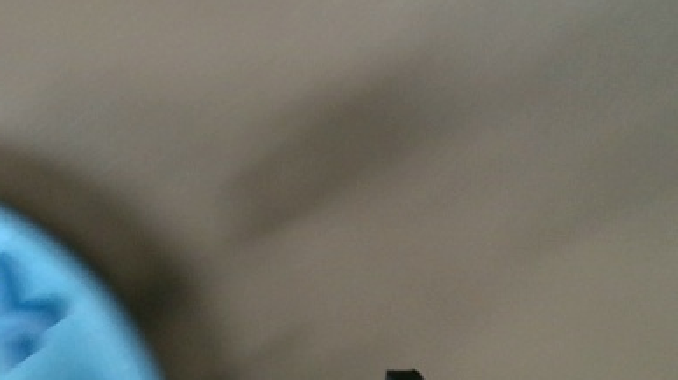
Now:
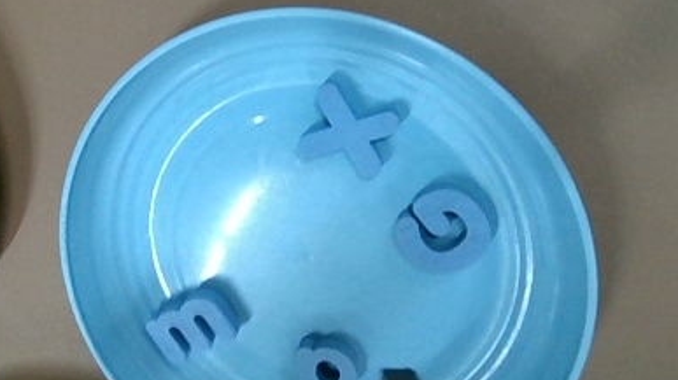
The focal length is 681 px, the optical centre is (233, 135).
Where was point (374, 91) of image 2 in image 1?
[39, 282]
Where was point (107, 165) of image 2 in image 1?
out of view
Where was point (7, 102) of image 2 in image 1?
out of view
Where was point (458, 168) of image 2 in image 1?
out of view
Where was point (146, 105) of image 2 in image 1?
out of view
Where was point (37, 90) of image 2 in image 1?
out of view
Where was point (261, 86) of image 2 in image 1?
out of view
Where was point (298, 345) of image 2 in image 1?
out of view
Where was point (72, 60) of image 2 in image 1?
out of view
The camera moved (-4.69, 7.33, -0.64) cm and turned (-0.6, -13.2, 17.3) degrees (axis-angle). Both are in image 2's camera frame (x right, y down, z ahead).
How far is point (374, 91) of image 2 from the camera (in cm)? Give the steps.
Match in image 1: (39, 282)
Lens distortion: small
With the camera's turn undone = (39, 282) rotated by (0.6, 13.2, -17.3) degrees = (248, 297)
Disparity in y = 297 - 91 = 206 px
Pixels from centre = 297 - 135 = 162 px
Depth = (focal length * move down - pixels from centre * move ahead) / disparity = (681 * 7.33 - 162 * (-0.64)) / 206 = (4991.73 - (-103.68)) / 206 = 5095.41 / 206 = 24.7 cm
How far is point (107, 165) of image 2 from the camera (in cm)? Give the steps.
Match in image 1: out of view, so can't triangulate
Estimated depth ≈ 27.3 cm
